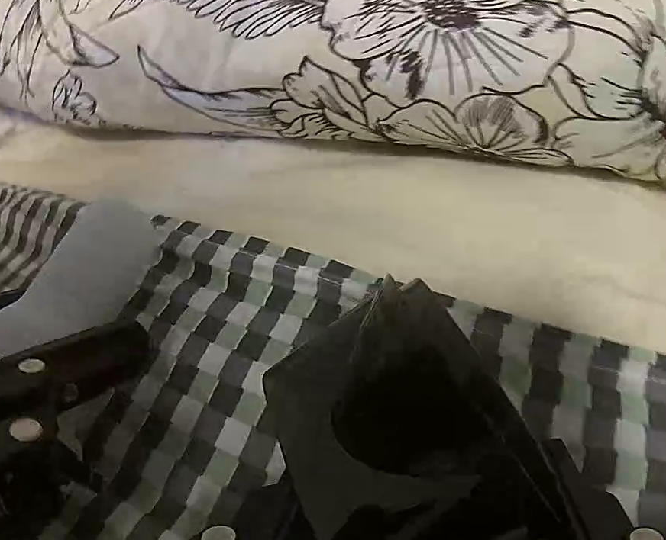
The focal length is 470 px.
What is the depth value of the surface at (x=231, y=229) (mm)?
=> 198
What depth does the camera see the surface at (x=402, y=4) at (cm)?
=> 17.9
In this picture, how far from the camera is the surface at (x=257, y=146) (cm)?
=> 24.9
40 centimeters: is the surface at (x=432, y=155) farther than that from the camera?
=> No.
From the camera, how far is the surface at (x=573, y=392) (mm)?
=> 116
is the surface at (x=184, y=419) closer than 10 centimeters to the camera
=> No.
